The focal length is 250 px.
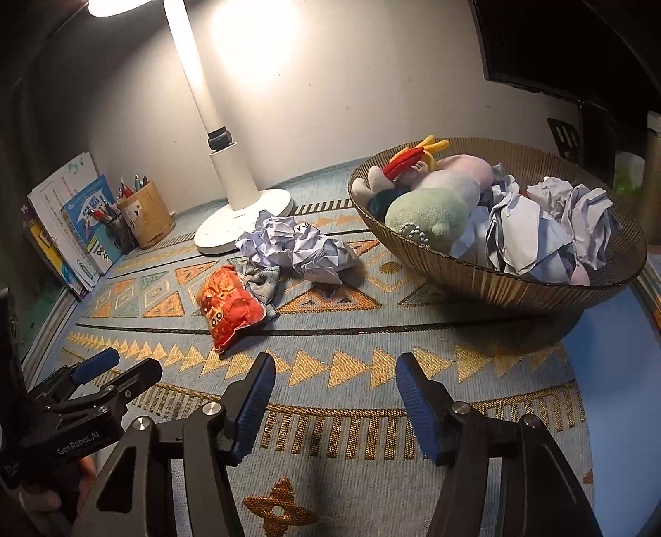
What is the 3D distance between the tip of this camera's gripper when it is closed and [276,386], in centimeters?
5.5

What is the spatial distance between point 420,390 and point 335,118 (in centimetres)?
37.5

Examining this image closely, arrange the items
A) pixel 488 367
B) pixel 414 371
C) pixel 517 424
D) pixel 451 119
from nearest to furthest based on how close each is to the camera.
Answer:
pixel 517 424 < pixel 414 371 < pixel 488 367 < pixel 451 119

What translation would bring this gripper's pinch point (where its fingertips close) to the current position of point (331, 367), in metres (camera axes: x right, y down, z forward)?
(-0.002, 0.012, 0.031)

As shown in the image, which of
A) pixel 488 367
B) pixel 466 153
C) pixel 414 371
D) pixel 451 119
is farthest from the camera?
pixel 451 119

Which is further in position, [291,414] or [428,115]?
[428,115]

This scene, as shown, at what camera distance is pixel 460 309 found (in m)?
0.168

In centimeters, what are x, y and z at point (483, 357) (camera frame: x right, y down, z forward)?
(9.4, 4.1, 13.8)

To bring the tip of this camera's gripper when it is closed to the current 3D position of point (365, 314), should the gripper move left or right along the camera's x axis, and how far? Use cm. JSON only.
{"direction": "right", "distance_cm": 2.2}

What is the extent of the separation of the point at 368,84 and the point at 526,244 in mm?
329

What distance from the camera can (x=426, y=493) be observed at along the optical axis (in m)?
0.092

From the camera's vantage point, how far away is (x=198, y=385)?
0.558 feet

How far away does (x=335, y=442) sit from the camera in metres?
0.125

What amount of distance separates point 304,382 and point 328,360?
0.022 metres

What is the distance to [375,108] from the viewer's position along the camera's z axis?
294 mm

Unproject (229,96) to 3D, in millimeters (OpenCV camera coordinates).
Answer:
(-166, -314, 291)

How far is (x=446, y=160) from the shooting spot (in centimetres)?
16.4

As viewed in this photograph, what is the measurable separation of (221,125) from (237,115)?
64 mm

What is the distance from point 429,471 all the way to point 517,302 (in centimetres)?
9.6

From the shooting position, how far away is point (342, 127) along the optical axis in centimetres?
32.3

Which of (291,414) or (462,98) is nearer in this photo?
(291,414)

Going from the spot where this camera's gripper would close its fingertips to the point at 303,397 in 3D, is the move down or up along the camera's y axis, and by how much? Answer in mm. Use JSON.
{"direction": "down", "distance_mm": 28}

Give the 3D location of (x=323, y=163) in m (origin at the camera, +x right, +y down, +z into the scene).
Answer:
(-0.017, -0.208, 0.369)

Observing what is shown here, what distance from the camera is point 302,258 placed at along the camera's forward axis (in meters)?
0.197

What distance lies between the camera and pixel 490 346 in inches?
5.54

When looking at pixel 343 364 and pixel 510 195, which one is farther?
pixel 343 364

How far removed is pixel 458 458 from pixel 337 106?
15.92 inches
